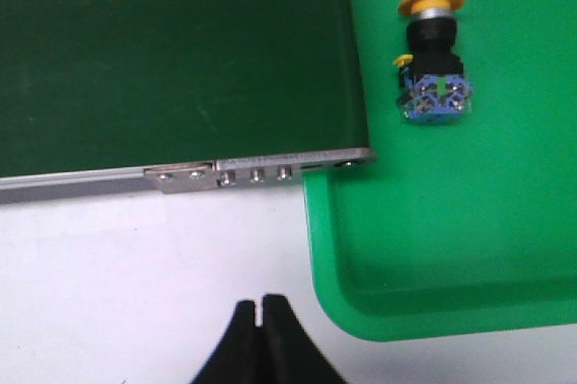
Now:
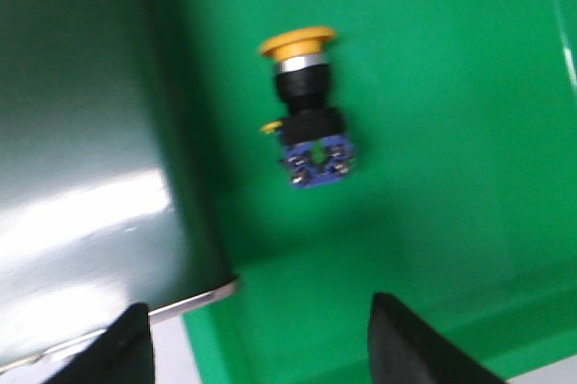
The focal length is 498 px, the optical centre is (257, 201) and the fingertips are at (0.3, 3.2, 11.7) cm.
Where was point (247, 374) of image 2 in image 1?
[348, 269]
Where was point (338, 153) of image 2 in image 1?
[458, 91]
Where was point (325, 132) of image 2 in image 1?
[449, 70]
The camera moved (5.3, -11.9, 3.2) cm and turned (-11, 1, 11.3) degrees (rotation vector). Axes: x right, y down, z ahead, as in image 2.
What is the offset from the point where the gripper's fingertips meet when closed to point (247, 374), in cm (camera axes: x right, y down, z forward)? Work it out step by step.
In image 1: (348, 269)
Lens distortion: small
With the camera's turn undone = (348, 269) rotated by (11, -1, -11.3) degrees = (341, 155)
Parallax in y = 155 - 374 = -219 px
Pixels from centre = 155 - 201 = -46 px
Depth = (focal length * move down - pixels from centre * move ahead) / parallax = (498 * (-11.9) - (-46) * 3.2) / (-219) = (-5926.2 - (-147.2)) / (-219) = -5779 / (-219) = 26.4 cm
Right of the camera = (x - centre x) * depth / focal length = (247 - 257) * 26.4 / 498 = -0.5 cm
Down from the camera = (y - centre y) * depth / focal length = (374 - 201) * 26.4 / 498 = 9.2 cm
From the fingertips = (right, down, depth) - fingertips = (-0.5, 9.2, 26.4) - (0.3, 3.2, 11.7) = (-0.8, 6.0, 14.7) cm
Between the fingers? no
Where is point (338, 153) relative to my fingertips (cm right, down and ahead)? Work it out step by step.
In image 1: (458, 91)
Lens distortion: small
With the camera's turn undone = (458, 91) rotated by (11, -1, -11.3) degrees = (425, -53)
Parallax in y = -53 - 153 = -206 px
Pixels from centre = -53 - 201 = -254 px
Depth = (focal length * move down - pixels from centre * move ahead) / parallax = (498 * (-11.9) - (-254) * 3.2) / (-206) = (-5926.2 - (-812.8)) / (-206) = -5113.4 / (-206) = 24.8 cm
Right of the camera = (x - centre x) * depth / focal length = (338 - 257) * 24.8 / 498 = 4.0 cm
Down from the camera = (y - centre y) * depth / focal length = (153 - 201) * 24.8 / 498 = -2.4 cm
From the fingertips = (right, down, depth) - fingertips = (4.0, -2.4, 24.8) - (0.3, 3.2, 11.7) = (3.7, -5.6, 13.1) cm
Between the fingers? no
